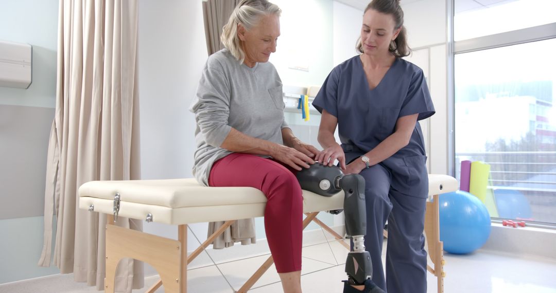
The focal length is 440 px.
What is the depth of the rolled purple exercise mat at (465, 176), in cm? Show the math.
Opposite edges: (466, 160), (464, 191)
Actual span ~ 28.0 cm
Span in the image = sqrt((466 - 464)**2 + (191 - 160)**2) = 31 px
Depth = focal length * actual span / span in the image = 440 * 28.0 / 31 = 397.4 cm
